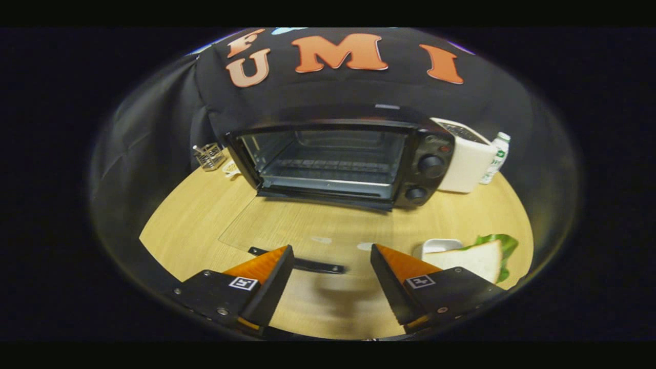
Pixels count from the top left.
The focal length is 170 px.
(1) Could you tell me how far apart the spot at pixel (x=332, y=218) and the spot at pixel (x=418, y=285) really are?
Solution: 24.9cm
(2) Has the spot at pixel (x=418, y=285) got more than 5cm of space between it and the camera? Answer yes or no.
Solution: Yes
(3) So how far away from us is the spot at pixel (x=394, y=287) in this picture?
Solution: 8.0cm
